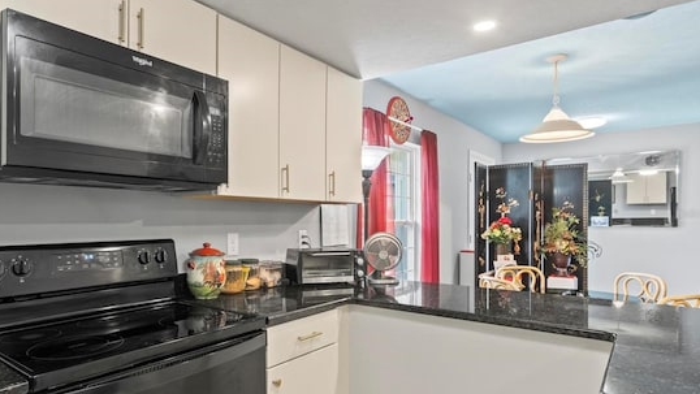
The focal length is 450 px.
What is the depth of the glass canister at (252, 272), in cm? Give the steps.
Edges: (249, 258), (255, 290)
Real size ≈ 16.0 cm
Size in the image = √((255 − 249)² + (290 − 258)²) = 33 px
Depth = focal length × real size ÷ size in the image = 450 × 16.0 ÷ 33 = 218.2 cm
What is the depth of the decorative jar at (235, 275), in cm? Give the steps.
Edges: (234, 260), (234, 294)
Real size ≈ 15.7 cm
Size in the image = 294 − 260 = 34 px
Depth = focal length × real size ÷ size in the image = 450 × 15.7 ÷ 34 = 207.8 cm
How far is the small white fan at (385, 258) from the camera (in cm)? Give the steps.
Edges: (382, 232), (382, 284)
Real size ≈ 28.6 cm
Size in the image = 284 − 232 = 52 px
Depth = focal length × real size ÷ size in the image = 450 × 28.6 ÷ 52 = 247.5 cm
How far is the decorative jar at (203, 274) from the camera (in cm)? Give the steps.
Edges: (206, 242), (206, 299)
Real size ≈ 25.0 cm
Size in the image = 299 − 242 = 57 px
Depth = focal length × real size ÷ size in the image = 450 × 25.0 ÷ 57 = 197.4 cm
